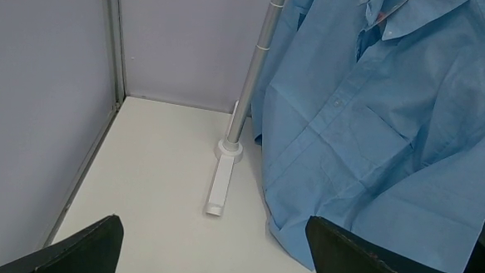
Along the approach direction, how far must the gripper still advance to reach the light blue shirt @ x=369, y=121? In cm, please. 31.7 cm
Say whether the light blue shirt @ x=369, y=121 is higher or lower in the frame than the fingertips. higher
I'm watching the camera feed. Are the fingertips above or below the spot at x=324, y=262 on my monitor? above
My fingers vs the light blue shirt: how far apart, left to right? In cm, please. 23.3 cm right
